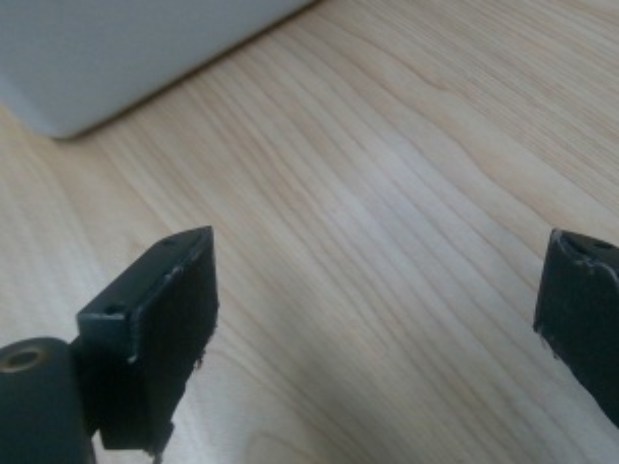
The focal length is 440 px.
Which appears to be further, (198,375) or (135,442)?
(198,375)

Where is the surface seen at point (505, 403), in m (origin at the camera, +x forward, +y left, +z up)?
(0.116, -0.053, -0.047)

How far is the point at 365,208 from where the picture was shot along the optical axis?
15.1cm

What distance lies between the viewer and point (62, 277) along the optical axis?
15.1cm

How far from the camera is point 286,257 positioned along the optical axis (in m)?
0.145

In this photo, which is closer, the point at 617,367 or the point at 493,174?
the point at 617,367

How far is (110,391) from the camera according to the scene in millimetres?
68

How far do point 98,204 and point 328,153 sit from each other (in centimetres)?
8.5

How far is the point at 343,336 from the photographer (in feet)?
0.428

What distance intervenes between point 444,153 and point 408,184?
1.9cm

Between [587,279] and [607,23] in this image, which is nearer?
[587,279]

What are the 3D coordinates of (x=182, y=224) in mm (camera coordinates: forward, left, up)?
(156, 44, 2)

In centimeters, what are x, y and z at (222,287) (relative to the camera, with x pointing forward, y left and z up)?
(14.3, 2.7, -1.8)

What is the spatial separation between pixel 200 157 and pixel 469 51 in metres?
0.118

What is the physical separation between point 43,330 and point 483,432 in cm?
13.4

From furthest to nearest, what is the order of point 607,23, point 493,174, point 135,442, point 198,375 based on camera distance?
1. point 607,23
2. point 493,174
3. point 198,375
4. point 135,442

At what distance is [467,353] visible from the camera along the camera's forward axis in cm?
12.4

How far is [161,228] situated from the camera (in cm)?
15.6

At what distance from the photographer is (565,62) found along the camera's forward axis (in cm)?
17.3

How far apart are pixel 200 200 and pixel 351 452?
96mm

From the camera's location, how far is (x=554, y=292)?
0.087 meters

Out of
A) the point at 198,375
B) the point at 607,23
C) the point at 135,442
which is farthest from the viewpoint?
the point at 607,23
